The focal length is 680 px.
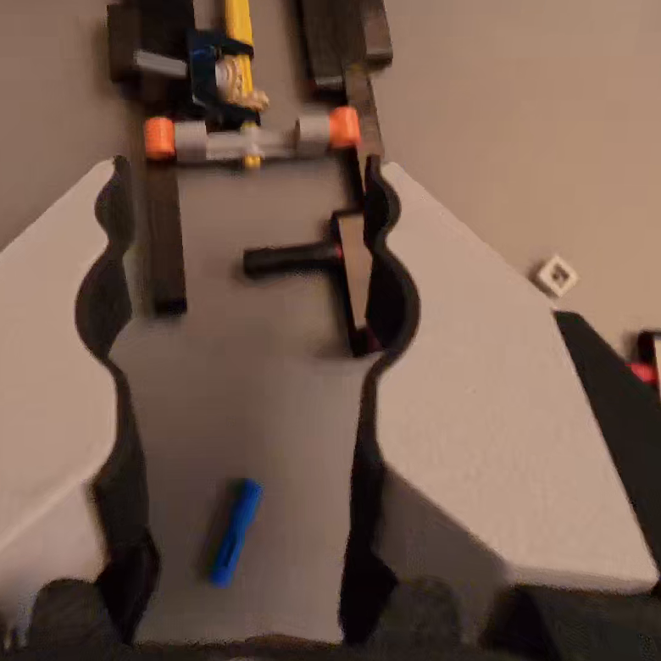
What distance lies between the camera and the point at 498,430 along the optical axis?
81 millimetres

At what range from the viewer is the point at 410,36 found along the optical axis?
0.644 ft

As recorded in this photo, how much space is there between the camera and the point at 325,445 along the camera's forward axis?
0.18 metres

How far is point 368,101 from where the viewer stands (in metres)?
0.18
